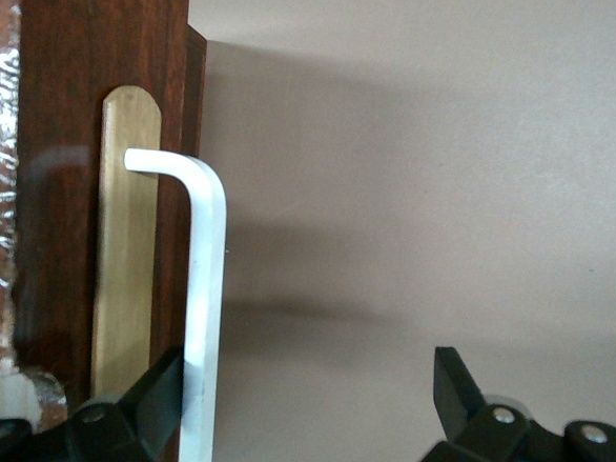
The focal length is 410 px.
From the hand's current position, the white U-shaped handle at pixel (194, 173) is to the left.
